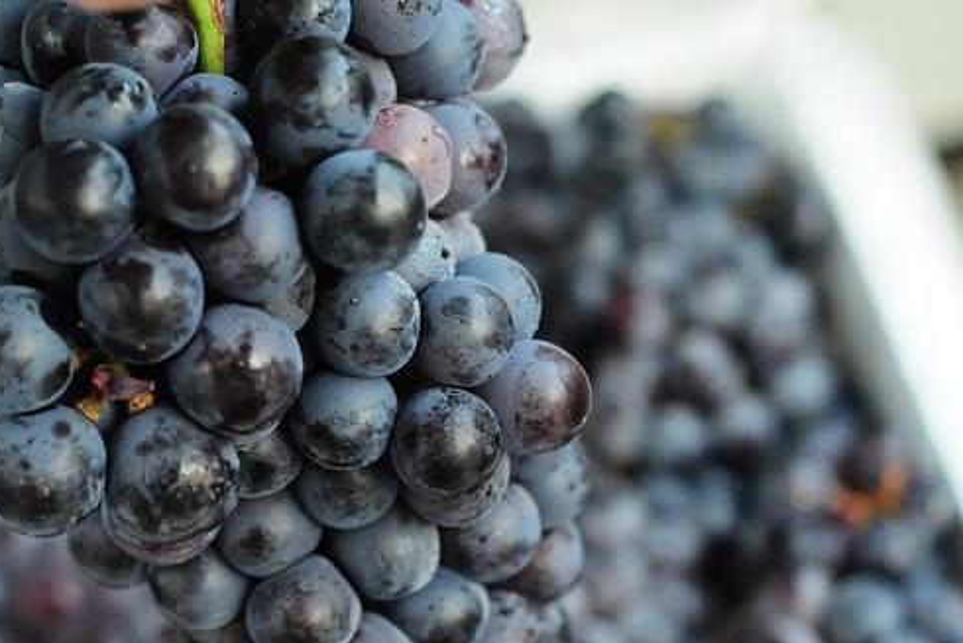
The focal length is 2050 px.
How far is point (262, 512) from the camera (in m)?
0.299
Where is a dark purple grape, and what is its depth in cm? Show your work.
Location: (168, 480)
Edge pixels: (113, 533), (213, 435)
Size in pixels = sqrt((213 - 113)^2 + (533 - 435)^2) = 140 px
Actual size: about 1.9 cm
Depth = focal length * actual size / size in pixels = 2050 * 1.9 / 140 = 27.8 cm
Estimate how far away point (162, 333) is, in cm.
26.8
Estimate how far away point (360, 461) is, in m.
0.287
